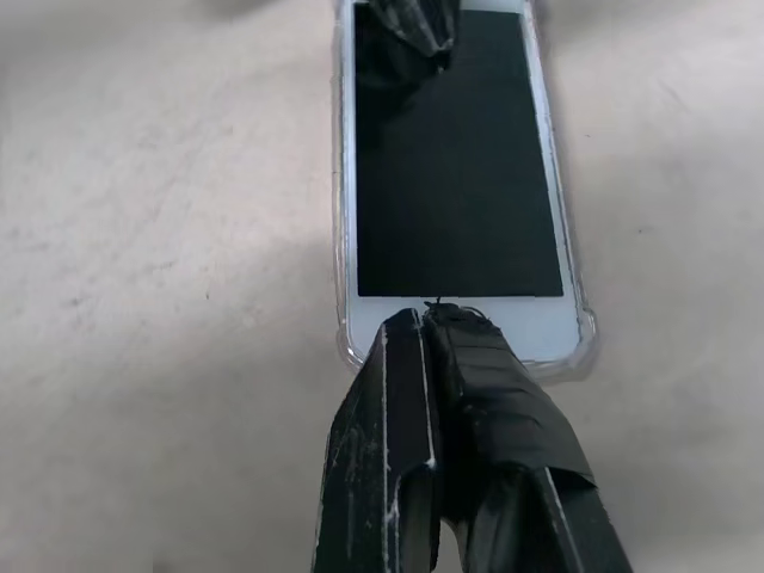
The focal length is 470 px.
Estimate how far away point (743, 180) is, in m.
0.123
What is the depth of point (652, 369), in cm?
11.1
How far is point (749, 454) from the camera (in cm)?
10.5
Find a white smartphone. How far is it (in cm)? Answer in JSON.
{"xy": [449, 205], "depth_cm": 11.9}
